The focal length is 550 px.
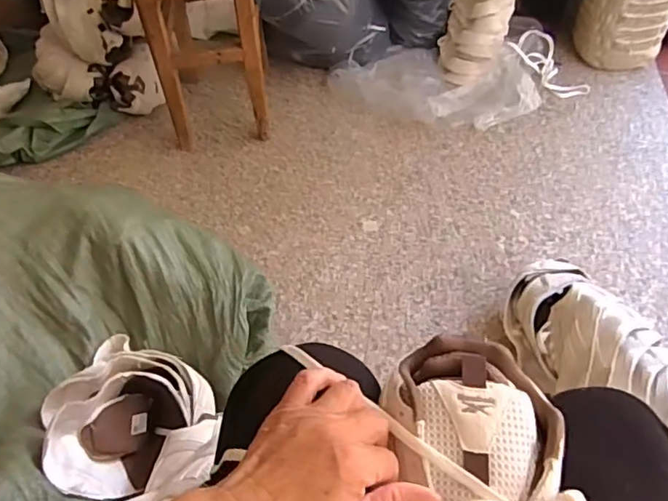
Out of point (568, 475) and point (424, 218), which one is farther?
point (424, 218)

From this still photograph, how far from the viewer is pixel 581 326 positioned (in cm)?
80.7

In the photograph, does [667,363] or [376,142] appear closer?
[667,363]

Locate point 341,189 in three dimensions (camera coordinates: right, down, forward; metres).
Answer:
(0.013, -0.131, 1.175)

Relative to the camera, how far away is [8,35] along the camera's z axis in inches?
58.97

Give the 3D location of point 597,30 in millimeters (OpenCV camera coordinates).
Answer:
(637, -537, 1389)

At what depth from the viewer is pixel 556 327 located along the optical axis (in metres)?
0.843

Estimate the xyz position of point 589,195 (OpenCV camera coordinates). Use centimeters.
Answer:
(51.6, -11.4, 116.9)

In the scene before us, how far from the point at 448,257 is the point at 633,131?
0.587 meters

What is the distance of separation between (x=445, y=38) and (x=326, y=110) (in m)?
0.389

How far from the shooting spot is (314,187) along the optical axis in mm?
1175

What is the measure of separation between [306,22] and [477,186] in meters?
0.536

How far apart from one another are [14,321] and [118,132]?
67.8cm

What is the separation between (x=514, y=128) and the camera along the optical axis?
1.302 m

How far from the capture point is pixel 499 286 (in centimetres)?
101.0

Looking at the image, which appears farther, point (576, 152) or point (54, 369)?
point (576, 152)

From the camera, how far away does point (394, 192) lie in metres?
1.171

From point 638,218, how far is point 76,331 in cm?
104.1

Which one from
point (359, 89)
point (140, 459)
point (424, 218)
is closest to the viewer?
point (140, 459)

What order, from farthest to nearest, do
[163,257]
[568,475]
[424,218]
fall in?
[424,218]
[163,257]
[568,475]

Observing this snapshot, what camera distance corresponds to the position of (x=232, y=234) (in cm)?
109.9

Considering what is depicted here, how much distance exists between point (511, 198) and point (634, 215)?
0.227 m

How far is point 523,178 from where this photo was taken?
120.0cm
